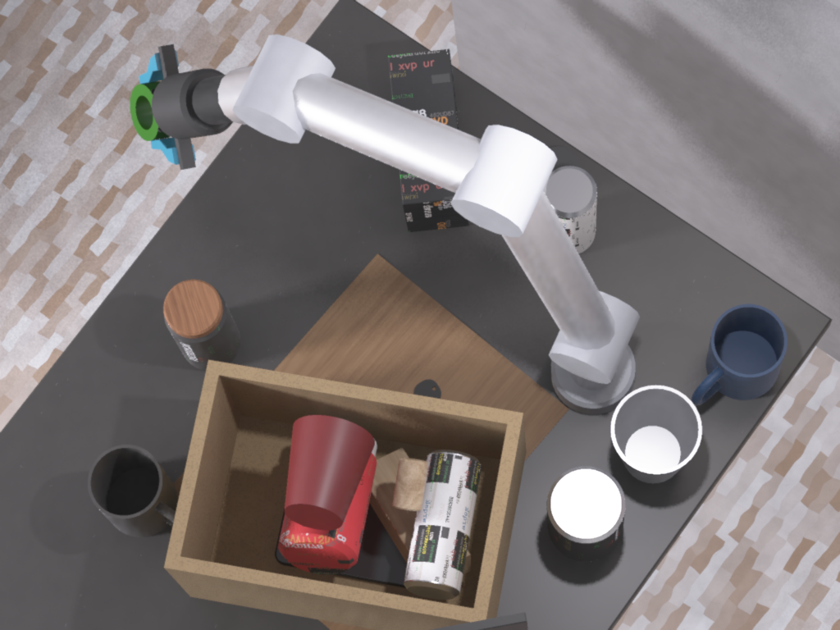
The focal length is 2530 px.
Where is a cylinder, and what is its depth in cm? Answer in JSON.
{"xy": [410, 484], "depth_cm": 236.4}
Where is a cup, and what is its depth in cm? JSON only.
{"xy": [325, 470], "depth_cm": 231.7}
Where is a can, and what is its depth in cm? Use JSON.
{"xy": [443, 525], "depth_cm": 236.4}
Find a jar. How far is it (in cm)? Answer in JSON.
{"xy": [201, 323], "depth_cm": 242.4}
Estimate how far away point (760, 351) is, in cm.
252.1
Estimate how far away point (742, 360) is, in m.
2.52
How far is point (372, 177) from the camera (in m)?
2.60
